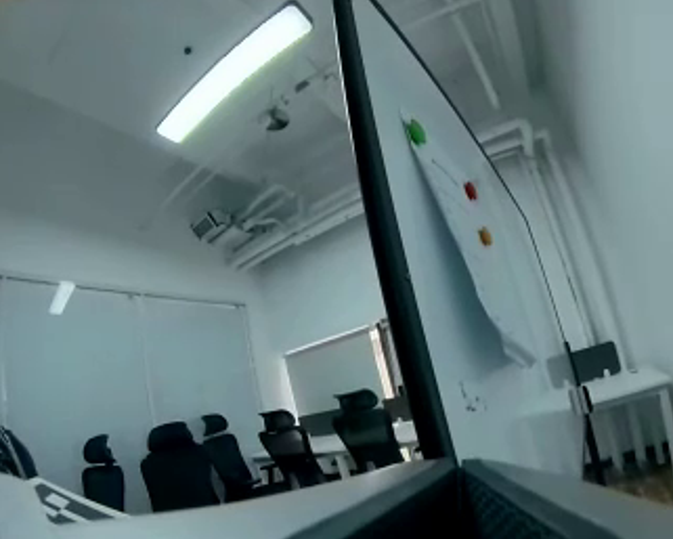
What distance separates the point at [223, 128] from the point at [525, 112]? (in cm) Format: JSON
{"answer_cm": 279}
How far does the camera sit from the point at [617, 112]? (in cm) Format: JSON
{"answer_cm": 113}
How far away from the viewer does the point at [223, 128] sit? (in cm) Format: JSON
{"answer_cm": 304}
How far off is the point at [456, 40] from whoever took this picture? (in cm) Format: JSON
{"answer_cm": 223}
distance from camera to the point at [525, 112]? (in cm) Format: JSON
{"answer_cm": 247}
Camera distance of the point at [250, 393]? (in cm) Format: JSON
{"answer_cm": 346}
